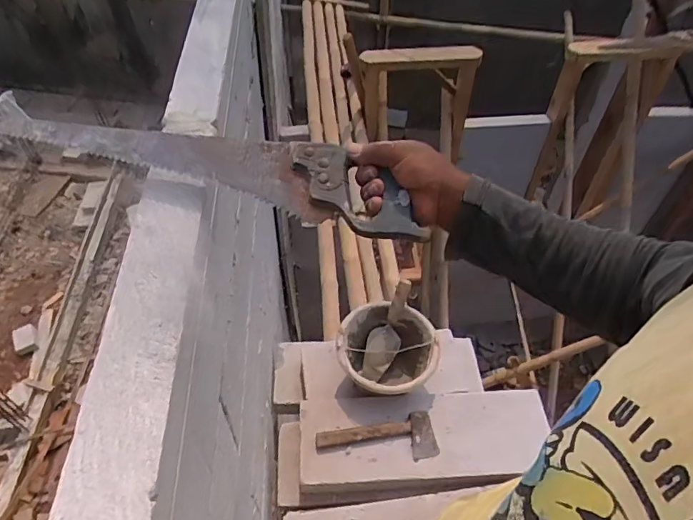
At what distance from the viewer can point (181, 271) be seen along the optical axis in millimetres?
494

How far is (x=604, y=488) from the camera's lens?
206 millimetres

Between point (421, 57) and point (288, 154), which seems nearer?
point (288, 154)

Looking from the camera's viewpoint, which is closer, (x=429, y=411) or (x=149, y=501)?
(x=149, y=501)

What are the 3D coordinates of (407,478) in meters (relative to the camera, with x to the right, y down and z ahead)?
(0.143, 0.511, 1.140)

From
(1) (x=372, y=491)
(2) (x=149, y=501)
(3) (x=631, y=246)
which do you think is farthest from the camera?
(1) (x=372, y=491)

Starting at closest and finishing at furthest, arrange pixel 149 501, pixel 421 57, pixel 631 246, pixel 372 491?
pixel 149 501 < pixel 631 246 < pixel 372 491 < pixel 421 57

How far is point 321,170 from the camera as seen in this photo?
524mm

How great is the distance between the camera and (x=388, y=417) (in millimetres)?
1195

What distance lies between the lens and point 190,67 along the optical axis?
77.1 cm

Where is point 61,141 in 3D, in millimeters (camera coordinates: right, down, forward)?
(-336, -140, 576)

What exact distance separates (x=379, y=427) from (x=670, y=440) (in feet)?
3.399

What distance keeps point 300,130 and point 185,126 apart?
73.81 inches

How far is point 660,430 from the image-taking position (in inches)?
7.76

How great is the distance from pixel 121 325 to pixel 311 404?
0.823 meters

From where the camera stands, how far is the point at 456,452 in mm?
1156

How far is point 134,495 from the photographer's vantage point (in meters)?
0.359

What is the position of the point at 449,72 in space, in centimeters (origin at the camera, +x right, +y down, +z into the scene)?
(55.3, -100.5, 261.5)

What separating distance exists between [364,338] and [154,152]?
2.931 feet

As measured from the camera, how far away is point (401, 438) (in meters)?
1.167

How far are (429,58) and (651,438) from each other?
2467mm

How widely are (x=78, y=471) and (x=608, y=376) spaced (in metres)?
0.369
